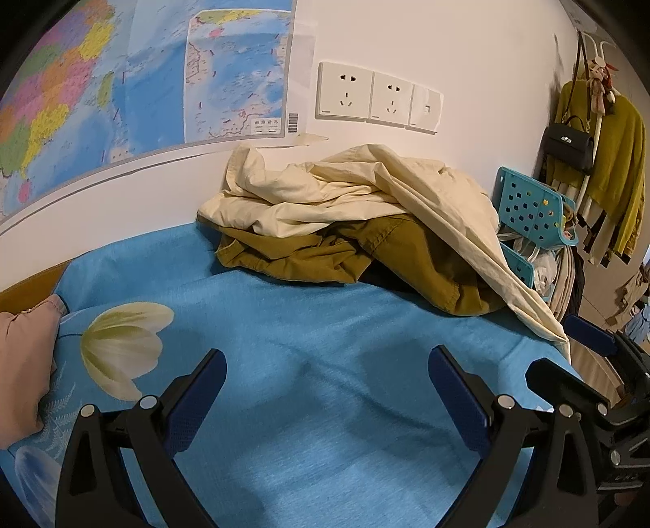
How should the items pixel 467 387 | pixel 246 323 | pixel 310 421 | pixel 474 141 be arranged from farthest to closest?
pixel 474 141, pixel 246 323, pixel 310 421, pixel 467 387

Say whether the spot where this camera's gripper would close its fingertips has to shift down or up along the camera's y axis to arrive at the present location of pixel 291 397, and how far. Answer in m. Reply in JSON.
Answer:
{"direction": "down", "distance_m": 0.054}

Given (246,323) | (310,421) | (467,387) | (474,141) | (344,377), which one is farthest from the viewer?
(474,141)

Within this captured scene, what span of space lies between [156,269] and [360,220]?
25.2 centimetres

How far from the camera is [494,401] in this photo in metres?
0.067

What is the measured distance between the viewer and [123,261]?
0.233 metres

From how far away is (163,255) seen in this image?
26.4 cm

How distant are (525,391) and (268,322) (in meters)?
0.280

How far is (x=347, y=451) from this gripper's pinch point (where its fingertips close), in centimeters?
8.7

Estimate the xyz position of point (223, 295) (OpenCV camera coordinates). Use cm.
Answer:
(-11.0, 1.6, 25.0)

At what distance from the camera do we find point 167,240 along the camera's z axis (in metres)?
0.265

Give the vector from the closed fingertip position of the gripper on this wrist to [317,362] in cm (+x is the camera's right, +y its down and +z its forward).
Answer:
(-0.8, 3.5, 7.3)

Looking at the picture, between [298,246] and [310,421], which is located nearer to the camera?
[310,421]

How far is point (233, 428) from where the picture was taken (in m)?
0.143

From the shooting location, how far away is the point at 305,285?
0.917 ft

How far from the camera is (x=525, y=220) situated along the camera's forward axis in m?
0.515

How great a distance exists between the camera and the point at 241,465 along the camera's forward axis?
12.2 centimetres

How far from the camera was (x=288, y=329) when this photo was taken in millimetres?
230

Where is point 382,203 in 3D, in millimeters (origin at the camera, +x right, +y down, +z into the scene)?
(60, -83, 257)

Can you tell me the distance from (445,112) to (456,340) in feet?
1.366

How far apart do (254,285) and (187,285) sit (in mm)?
83

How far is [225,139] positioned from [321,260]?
0.192 meters

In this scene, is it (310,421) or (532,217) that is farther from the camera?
(532,217)

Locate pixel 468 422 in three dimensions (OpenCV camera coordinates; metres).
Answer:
(0.053, 0.053, 0.071)

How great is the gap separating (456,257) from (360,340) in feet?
0.452

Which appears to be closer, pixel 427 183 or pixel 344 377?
pixel 344 377

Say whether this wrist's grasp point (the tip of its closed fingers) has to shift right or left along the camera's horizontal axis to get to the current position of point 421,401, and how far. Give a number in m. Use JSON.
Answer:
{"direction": "right", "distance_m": 0.080}
